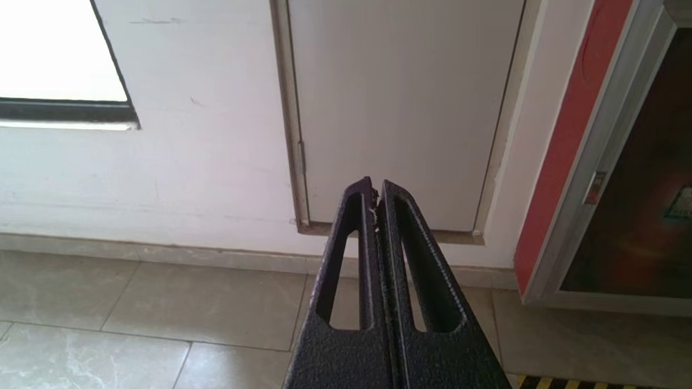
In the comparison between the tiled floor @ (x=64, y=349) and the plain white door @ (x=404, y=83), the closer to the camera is the plain white door.
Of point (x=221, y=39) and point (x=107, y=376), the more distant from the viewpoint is point (x=107, y=376).
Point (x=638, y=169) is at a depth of 0.93 m.
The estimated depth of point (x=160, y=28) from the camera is 1.06 m.
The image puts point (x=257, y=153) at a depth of 1.25 m.
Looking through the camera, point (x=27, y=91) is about 1.30 m away.
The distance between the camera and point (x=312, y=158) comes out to 1.28 m.
